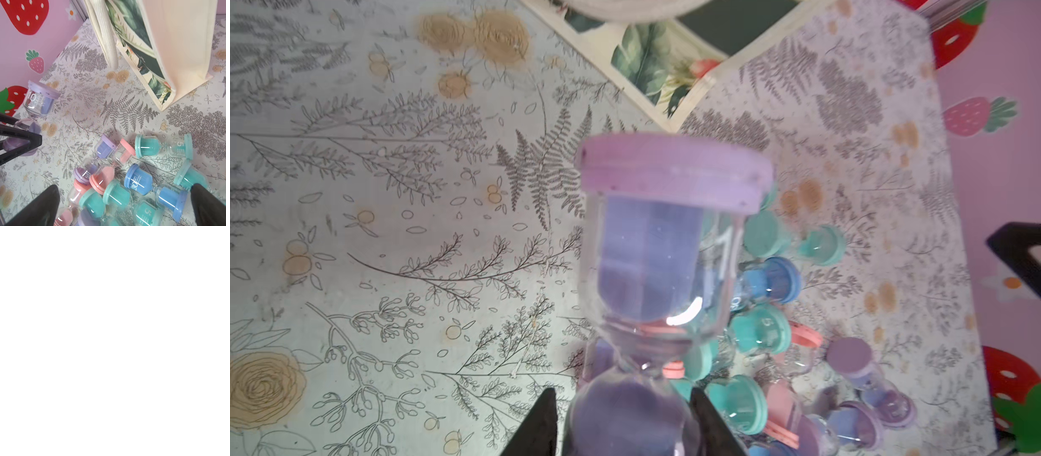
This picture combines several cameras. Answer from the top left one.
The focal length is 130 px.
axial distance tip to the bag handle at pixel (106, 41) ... 17 cm.
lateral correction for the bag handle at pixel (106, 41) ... Left.
